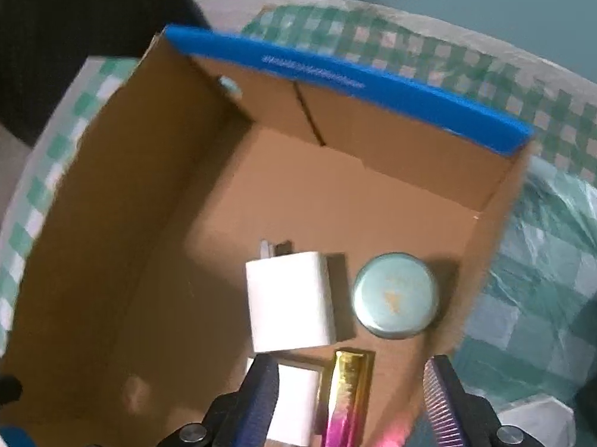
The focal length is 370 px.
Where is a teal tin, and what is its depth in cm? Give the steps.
Pixel: (396, 293)
Endpoints: (395, 252), (395, 339)
Size in the image = 339 − 252 = 87 px
Physical size ≈ 4.3 cm
Distance from the camera = focal length × physical size / size in the image = 370 × 4.3 / 87 = 18.3 cm
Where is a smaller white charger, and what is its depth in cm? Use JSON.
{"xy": [296, 406], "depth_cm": 21.2}
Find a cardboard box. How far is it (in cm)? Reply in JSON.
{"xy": [175, 257], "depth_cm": 26.8}
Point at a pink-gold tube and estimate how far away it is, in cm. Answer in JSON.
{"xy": [344, 406], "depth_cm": 22.4}
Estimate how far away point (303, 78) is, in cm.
17.5
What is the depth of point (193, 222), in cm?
27.0
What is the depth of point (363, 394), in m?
0.229
